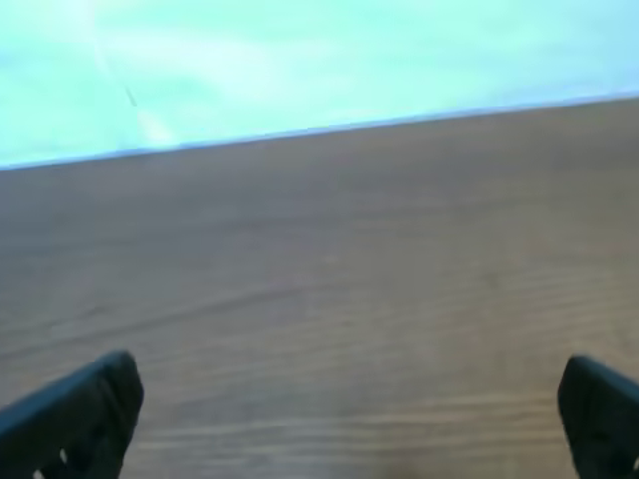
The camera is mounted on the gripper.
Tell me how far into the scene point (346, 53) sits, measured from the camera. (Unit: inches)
Estimated at 20.3 inches.
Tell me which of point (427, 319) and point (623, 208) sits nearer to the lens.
Point (427, 319) is in front.
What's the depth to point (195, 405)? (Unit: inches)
About 13.3 inches.
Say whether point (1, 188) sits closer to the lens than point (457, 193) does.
no
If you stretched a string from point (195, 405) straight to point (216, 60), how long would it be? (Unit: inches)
Just about 15.1 inches.
